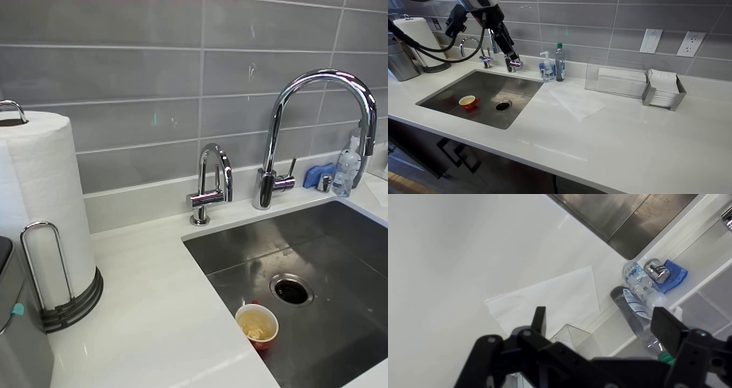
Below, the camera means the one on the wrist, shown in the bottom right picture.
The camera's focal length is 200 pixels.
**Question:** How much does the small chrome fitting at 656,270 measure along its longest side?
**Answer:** 6.6 centimetres end to end.

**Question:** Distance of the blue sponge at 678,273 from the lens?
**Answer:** That's 49.0 centimetres.

